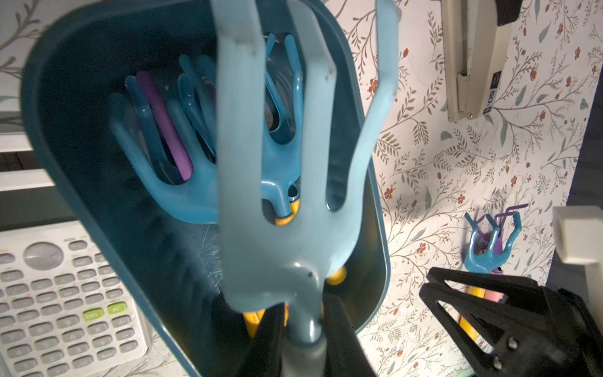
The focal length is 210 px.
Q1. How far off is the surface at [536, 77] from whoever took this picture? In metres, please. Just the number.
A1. 0.306

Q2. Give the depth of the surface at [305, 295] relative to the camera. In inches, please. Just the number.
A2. 3.0

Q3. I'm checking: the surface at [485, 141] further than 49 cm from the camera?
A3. nope

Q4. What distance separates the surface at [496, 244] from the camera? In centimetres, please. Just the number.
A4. 32.1

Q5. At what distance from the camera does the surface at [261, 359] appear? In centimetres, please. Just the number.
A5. 5.3

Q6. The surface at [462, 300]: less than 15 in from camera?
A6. yep

